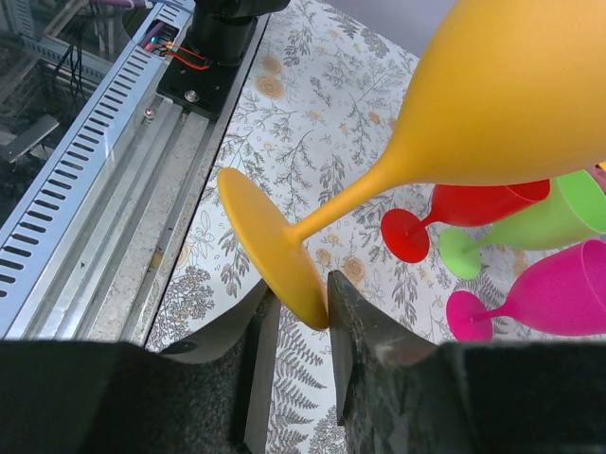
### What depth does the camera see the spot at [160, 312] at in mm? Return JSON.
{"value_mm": 309}

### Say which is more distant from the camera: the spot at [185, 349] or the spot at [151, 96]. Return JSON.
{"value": "spot at [151, 96]"}

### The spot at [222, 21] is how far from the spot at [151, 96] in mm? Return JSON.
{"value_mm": 110}

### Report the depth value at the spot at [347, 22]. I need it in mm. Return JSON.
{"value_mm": 619}

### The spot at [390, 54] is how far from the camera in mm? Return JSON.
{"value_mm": 635}

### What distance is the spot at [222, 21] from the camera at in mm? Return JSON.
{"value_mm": 387}

